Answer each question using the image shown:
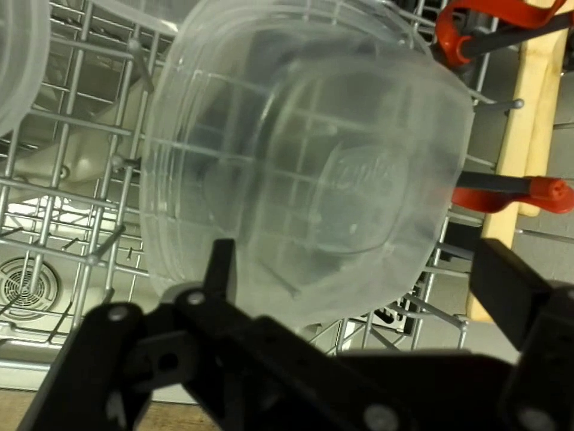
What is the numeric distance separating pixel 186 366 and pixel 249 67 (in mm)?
123

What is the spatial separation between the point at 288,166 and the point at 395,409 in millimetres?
133

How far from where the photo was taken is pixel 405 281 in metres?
0.24

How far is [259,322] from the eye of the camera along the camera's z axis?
3.85 inches

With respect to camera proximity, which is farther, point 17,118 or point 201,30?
point 201,30

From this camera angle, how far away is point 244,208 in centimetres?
19.6

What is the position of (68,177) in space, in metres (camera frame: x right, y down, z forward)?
(-0.134, -0.023, 0.266)

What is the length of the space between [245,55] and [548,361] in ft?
0.50

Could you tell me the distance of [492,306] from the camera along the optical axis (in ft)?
0.49

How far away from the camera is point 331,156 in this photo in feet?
0.64

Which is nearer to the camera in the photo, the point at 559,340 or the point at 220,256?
the point at 559,340

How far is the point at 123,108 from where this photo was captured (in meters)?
0.24

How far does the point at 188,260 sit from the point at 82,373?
0.12 m

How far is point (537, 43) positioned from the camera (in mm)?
296

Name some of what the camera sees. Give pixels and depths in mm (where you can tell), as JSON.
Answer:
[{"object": "clear plastic container", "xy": [308, 149]}, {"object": "pale wooden utensil", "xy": [539, 108], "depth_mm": 313}]

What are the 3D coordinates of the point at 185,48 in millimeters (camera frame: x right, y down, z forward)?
(-42, -69, 180)

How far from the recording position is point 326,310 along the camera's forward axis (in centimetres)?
21.8

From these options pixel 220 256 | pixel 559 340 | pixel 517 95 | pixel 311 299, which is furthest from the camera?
pixel 517 95
